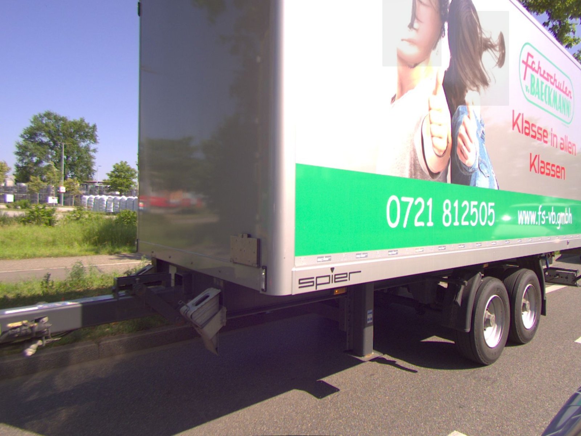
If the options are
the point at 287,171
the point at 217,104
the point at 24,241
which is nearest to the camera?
the point at 287,171

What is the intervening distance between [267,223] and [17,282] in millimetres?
6391

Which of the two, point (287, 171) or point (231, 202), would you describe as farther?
point (231, 202)

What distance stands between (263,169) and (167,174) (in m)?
1.57

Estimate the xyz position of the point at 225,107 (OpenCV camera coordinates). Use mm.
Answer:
(-431, -713, 2406)

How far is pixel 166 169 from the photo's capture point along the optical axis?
3.35m

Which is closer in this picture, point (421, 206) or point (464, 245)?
point (421, 206)

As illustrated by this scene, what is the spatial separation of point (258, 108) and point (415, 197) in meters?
1.30

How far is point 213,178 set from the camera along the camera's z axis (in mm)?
2565

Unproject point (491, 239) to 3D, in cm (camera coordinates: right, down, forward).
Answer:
(192, 20, 341)

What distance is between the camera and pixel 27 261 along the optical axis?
30.6ft

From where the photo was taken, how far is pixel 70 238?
11712mm

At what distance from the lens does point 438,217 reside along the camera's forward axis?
9.22 ft

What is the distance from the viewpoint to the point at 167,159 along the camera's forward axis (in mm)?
3328

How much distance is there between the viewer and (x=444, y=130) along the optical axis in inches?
111

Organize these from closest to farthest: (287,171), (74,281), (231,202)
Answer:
(287,171) < (231,202) < (74,281)

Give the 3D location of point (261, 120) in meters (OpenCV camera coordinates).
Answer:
(-0.17, -0.54, 2.08)

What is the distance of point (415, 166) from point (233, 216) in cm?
135

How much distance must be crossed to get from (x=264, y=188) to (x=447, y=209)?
63.2 inches

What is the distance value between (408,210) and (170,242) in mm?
2033

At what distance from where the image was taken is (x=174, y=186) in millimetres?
3199

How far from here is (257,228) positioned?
213 cm

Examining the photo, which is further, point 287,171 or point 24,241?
point 24,241
